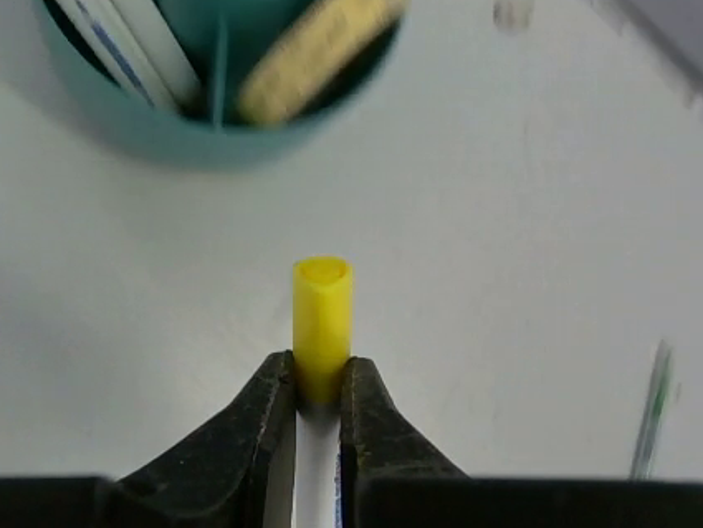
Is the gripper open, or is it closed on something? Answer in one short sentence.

The gripper is closed on a marker or pen.

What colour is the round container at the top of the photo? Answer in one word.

Teal

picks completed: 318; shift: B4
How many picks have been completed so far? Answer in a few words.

318 picks

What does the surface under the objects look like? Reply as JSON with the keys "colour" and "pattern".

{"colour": "white", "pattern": "plain"}

Relative to the camera, is pixel (187, 431) nearer than the teal organiser at (212, 144)?

No.

